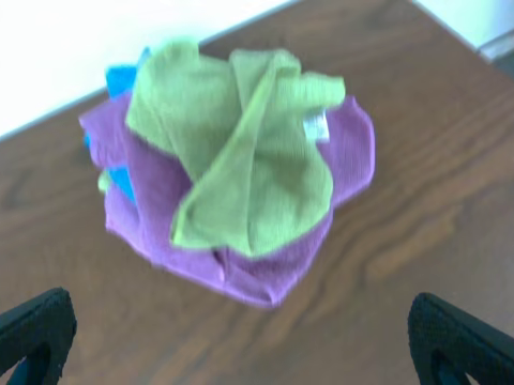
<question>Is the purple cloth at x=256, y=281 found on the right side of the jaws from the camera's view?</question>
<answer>yes</answer>
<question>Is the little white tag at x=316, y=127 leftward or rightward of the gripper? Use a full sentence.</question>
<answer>To grasp the little white tag at x=316, y=127, the jaws have to slide right.</answer>
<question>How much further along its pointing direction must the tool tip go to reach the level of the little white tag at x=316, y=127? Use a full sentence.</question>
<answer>Along the tool axis, the little white tag at x=316, y=127 sits beyond the tool tip by 22.3 centimetres.</answer>
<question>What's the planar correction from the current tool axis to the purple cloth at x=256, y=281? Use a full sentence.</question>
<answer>To center the purple cloth at x=256, y=281 on the tool axis, the gripper moves 1.5 centimetres to the right and 12.0 centimetres down.</answer>
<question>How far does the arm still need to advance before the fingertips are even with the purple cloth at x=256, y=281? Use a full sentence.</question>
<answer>Along the tool axis, the purple cloth at x=256, y=281 sits beyond the tool tip by 16.3 centimetres.</answer>
